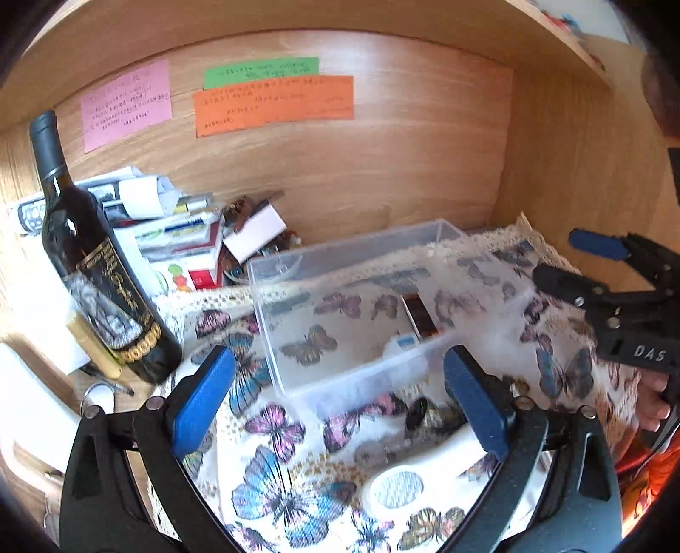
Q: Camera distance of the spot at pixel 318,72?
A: around 0.255 m
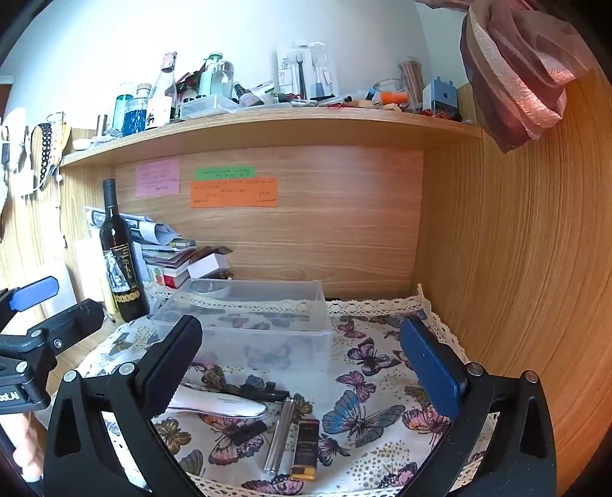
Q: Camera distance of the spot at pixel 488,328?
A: around 0.222 m
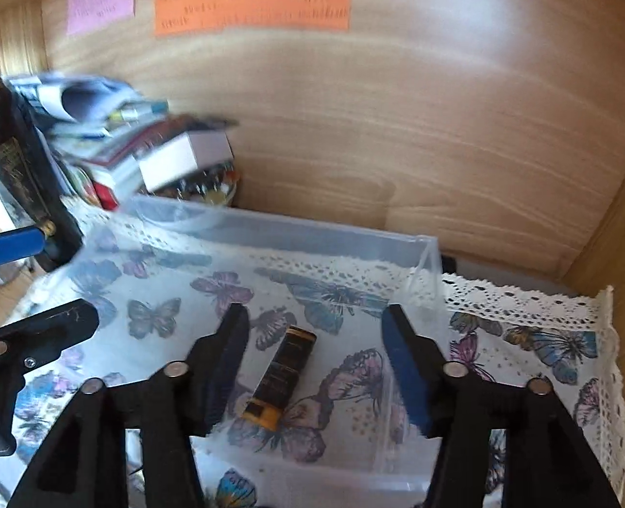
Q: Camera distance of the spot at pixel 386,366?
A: around 0.210 m
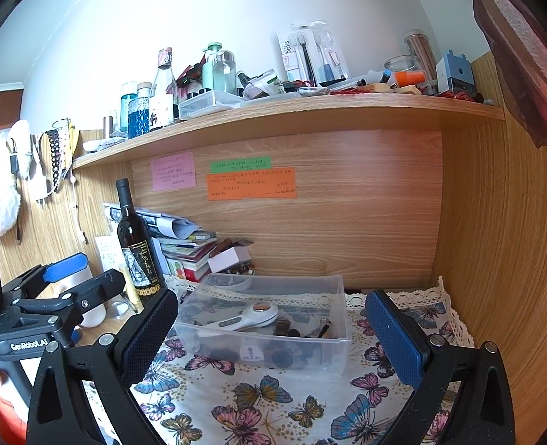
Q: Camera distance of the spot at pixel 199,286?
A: around 0.382 m
